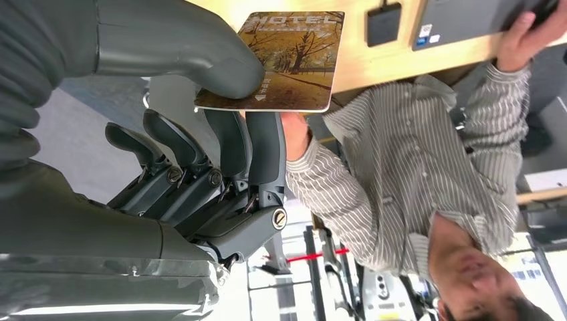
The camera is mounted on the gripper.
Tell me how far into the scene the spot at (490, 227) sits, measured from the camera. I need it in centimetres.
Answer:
55.1 centimetres
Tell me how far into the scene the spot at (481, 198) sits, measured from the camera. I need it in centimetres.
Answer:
56.5 centimetres
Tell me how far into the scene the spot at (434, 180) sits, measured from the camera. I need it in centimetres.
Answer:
58.7 centimetres
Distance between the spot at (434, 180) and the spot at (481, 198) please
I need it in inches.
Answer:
3.6 inches
